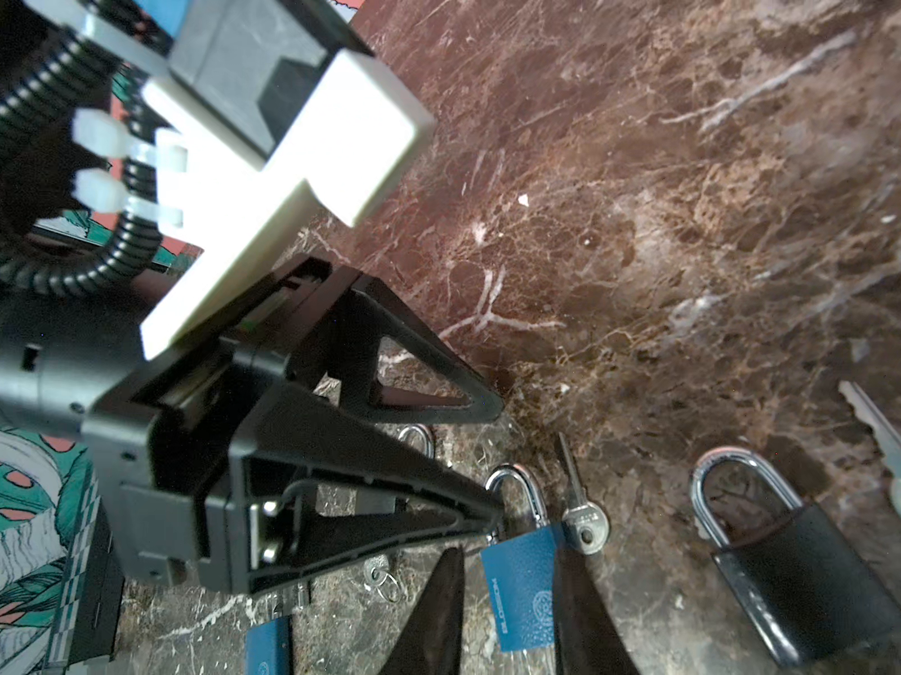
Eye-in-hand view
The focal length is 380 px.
**Question:** If the robot turns its camera a little to the right, does the black padlock near (818,603) move toward the middle of the view?
**Answer:** Yes.

**Question:** Which sideways nudge to the ribbed black conduit is the risky one with the blue padlock near (517,561) nearby, right or left from the camera's view?
**Answer:** Right.

**Question:** Going left to right through the image, is the ribbed black conduit the first of the ribbed black conduit and the blue padlock near (517,561) you would count?
**Answer:** Yes.

**Question:** Which way, left or right in the camera view, would the key near (585,518) need to slide to close the horizontal gap with the black padlock near (818,603)?
**Answer:** Right.

**Question:** For the ribbed black conduit and the blue padlock near (517,561) to be equally far from the camera by moving only the blue padlock near (517,561), should the blue padlock near (517,561) go toward the camera or away from the camera?
**Answer:** Toward the camera.

**Question:** For which would a laser rangefinder at the camera measure a longer light flight time: the ribbed black conduit or the key near (585,518)?
**Answer:** The key.

